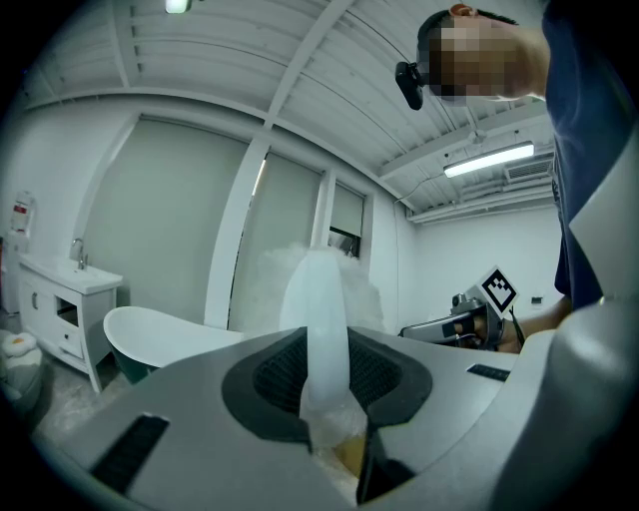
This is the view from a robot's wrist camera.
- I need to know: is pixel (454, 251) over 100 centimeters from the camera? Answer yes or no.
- Yes
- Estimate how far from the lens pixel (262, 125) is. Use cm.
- 129.2 centimeters
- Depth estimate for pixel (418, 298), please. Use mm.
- 2603 millimeters
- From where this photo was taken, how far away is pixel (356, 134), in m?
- 1.507 meters
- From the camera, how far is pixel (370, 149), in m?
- 1.710 meters
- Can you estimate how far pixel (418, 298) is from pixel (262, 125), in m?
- 3.687 meters
